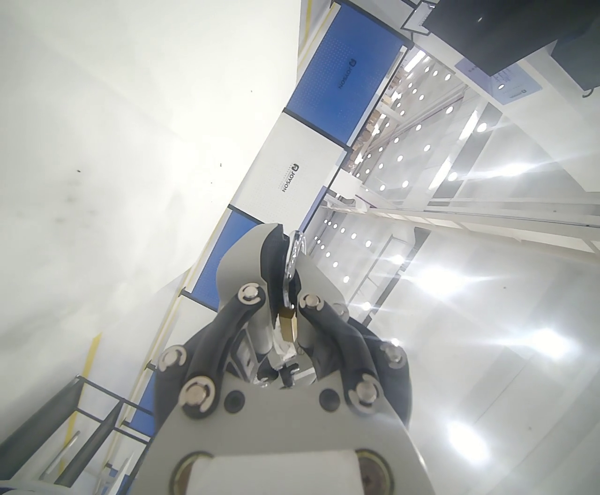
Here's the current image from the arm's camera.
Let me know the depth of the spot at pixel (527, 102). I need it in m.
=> About 2.19 m
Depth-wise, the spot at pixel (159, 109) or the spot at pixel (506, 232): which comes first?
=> The spot at pixel (159, 109)
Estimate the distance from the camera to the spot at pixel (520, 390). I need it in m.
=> About 2.93 m
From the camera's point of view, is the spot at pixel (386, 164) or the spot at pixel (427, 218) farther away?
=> The spot at pixel (386, 164)
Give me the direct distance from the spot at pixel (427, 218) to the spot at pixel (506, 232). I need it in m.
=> About 1.20 m
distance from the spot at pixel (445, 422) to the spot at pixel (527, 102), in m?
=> About 4.93 m
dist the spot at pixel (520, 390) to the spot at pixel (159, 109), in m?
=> About 4.93 m
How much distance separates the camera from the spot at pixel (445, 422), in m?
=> About 3.71 m
